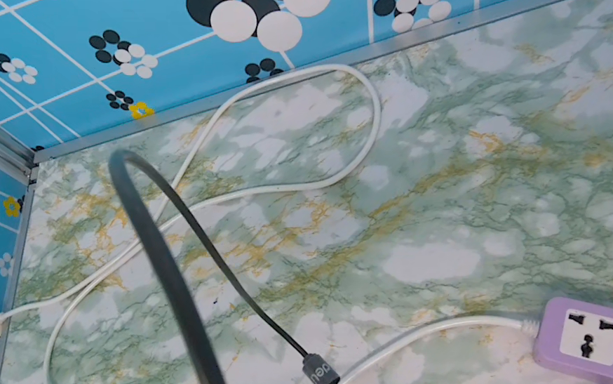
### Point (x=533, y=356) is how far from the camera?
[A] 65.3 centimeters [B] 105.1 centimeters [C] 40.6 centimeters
C

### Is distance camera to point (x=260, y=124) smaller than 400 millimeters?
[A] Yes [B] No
B

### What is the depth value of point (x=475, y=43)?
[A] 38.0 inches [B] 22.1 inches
B

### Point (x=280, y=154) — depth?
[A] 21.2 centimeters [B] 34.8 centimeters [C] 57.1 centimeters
C

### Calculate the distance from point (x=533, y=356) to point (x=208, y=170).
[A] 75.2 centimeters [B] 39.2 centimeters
B

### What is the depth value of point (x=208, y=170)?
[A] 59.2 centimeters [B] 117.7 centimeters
A

